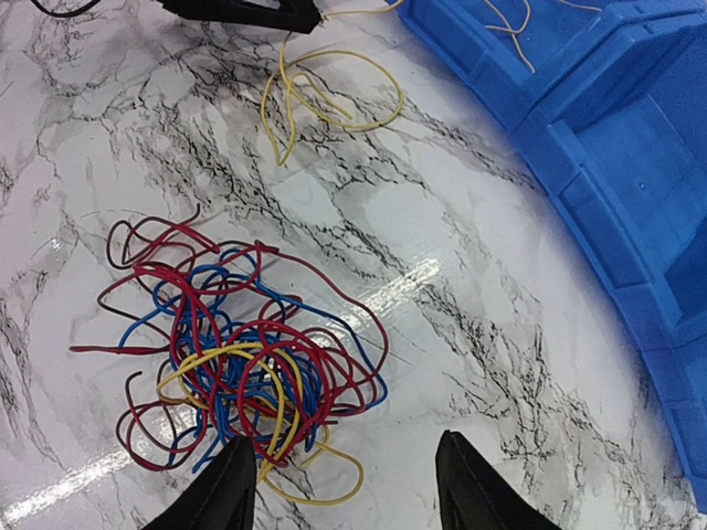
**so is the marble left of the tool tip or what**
Yes

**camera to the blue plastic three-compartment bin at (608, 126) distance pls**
24.2 centimetres

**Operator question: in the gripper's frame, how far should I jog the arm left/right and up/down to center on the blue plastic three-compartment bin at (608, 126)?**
21.1 centimetres to the right, 8.0 centimetres up

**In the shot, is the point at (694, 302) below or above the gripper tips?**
Above

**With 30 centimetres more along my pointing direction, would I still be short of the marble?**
No

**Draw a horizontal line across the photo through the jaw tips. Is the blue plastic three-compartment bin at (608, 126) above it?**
Yes

